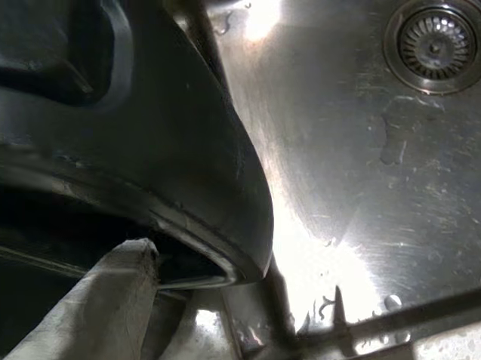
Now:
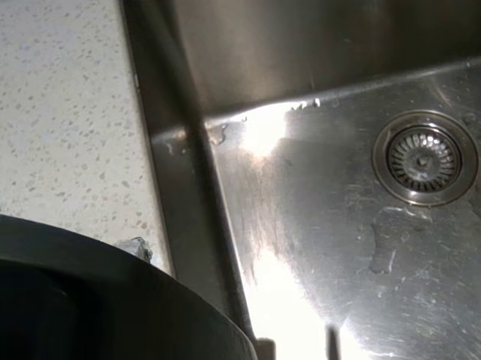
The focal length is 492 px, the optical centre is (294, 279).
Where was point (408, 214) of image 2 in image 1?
[419, 103]
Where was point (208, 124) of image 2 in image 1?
[210, 12]
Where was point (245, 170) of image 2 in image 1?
[251, 61]
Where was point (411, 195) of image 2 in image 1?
[424, 83]
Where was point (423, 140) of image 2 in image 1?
[437, 24]
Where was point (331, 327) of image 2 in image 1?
[342, 219]
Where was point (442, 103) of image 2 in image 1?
out of view
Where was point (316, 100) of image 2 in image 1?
out of view
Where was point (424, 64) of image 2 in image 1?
out of view
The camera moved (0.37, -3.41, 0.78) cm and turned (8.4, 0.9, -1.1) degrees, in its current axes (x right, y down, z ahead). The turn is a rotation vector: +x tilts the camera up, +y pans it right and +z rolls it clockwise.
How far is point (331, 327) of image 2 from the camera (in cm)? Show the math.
In image 1: (342, 219)
Lens distortion: small
Corrected for the turn = (342, 219) rotated by (-8.4, -0.9, 1.1) degrees = (334, 292)
Disparity in y = 292 - 327 = -35 px
Pixels from centre = 292 - 279 = 13 px
Depth = (focal length * move down - pixels from centre * move ahead) / disparity = (492 * (-3.41) - 13 * 0.78) / (-35) = (-1677.72 - 10.14) / (-35) = -1687.86 / (-35) = 48.2 cm
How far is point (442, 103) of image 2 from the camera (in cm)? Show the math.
In image 1: out of view, so can't triangulate
Estimated depth: about 54.1 cm
